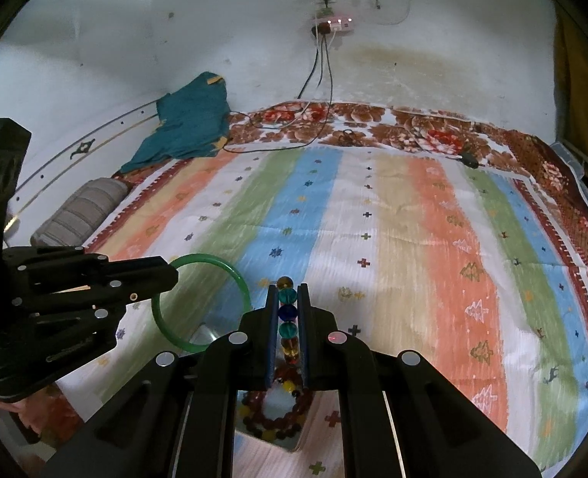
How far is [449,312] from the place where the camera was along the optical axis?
265 millimetres

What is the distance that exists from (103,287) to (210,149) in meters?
0.821

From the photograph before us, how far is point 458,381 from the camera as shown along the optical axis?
0.191 m

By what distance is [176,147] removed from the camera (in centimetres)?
79.2

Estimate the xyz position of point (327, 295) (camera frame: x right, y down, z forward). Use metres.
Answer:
(0.046, 0.077, 0.316)

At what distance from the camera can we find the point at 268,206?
492mm

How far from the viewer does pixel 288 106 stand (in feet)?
3.055

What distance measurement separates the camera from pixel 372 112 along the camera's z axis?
0.803 metres

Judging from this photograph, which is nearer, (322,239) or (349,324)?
(349,324)

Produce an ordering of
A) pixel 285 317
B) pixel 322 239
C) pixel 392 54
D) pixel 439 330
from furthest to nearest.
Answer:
pixel 392 54, pixel 322 239, pixel 439 330, pixel 285 317

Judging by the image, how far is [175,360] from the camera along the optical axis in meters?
0.061

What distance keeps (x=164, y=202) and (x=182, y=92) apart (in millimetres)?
794

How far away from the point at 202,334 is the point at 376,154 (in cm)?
64.5

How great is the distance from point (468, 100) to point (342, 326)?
40.85 inches

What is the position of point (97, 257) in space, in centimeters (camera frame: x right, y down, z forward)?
(-13.2, 1.3, 11.7)

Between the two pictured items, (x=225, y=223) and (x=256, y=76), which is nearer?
(x=225, y=223)

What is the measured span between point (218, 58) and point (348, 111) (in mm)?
686

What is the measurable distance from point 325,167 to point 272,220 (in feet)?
0.809

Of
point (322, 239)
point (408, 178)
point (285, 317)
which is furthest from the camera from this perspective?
point (408, 178)

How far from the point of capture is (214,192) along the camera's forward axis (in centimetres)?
56.1

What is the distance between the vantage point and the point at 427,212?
1.383 ft

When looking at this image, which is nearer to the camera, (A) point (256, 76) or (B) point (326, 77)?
(B) point (326, 77)

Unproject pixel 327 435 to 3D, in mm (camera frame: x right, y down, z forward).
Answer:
(34, 197, 174)
